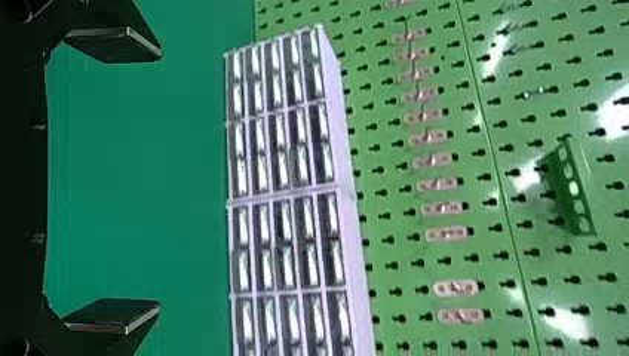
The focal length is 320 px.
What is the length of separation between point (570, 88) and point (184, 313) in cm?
77.9

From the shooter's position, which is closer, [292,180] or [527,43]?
[292,180]

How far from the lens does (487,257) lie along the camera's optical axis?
58.5cm

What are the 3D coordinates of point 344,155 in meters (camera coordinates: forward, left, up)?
(0.647, -0.058, 0.053)

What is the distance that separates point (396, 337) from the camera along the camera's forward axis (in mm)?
604

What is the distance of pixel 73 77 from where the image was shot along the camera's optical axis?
1.197ft

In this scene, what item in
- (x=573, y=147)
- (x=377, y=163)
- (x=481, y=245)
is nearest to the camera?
(x=573, y=147)

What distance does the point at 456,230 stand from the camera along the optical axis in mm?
609

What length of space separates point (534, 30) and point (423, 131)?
29.7cm

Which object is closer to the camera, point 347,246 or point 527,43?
point 347,246

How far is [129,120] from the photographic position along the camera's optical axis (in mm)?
430

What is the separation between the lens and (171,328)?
43.8 cm

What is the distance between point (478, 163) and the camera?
62.2 cm

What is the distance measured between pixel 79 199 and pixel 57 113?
96 millimetres

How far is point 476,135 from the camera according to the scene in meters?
0.63

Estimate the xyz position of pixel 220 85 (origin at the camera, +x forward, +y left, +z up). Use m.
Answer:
(0.654, 0.196, 0.196)

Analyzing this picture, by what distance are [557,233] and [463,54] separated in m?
0.40

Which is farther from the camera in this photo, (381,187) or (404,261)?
(381,187)

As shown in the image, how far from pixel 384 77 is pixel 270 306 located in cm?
53.2

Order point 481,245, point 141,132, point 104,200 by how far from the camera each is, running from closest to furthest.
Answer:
point 104,200
point 141,132
point 481,245

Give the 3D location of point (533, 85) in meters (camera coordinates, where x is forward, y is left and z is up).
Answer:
(0.620, -0.425, 0.188)

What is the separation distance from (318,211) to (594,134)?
526 millimetres

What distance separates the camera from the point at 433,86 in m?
0.68
